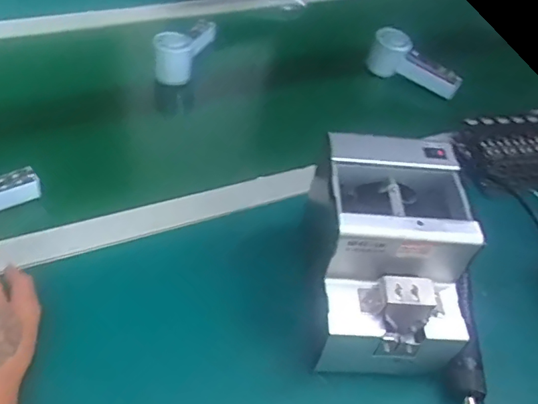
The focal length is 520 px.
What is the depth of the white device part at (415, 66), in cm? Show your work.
Opposite edges: (370, 48), (462, 79)
True size ≈ 14.7 cm
Size in pixels = √((462 - 370)² + (79 - 48)²) = 97 px
Depth = focal length · true size / size in pixels = 520 · 14.7 / 97 = 78.8 cm
